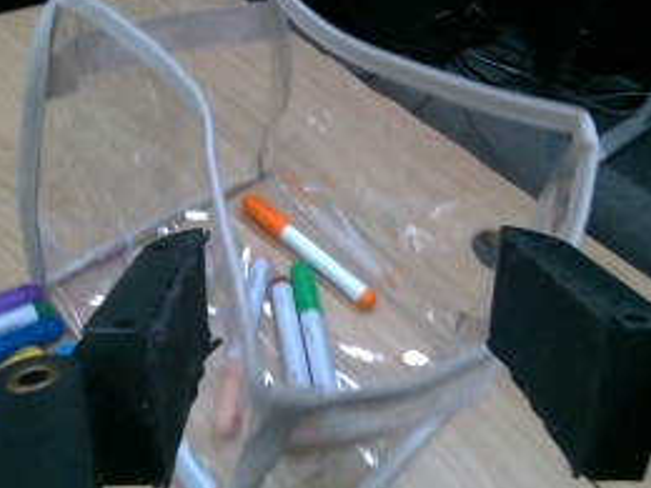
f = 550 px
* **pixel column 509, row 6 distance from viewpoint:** 198 cm
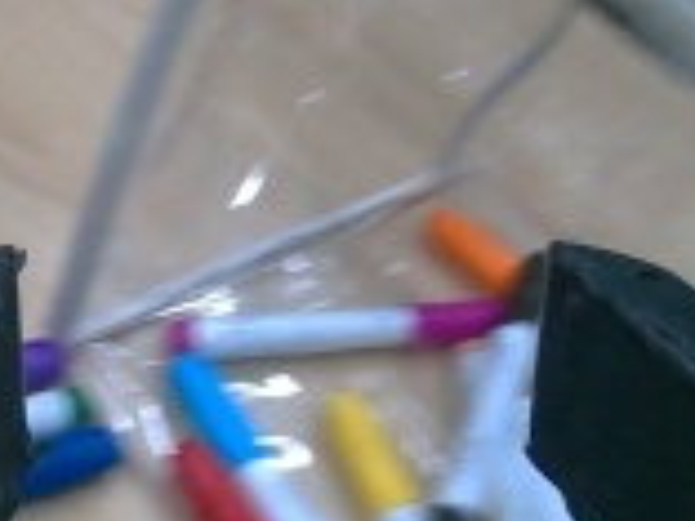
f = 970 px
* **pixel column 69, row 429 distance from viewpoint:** 30 cm
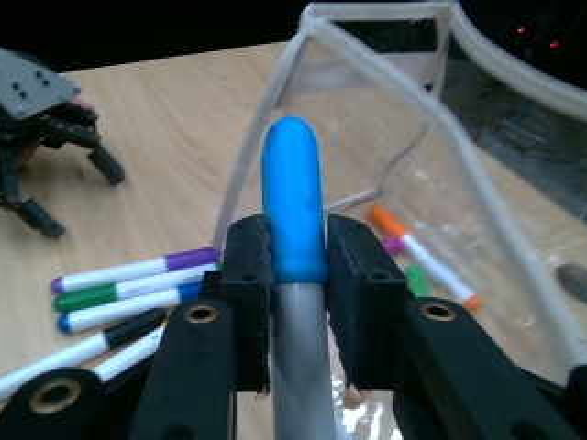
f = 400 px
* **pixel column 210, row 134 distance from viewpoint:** 48 cm
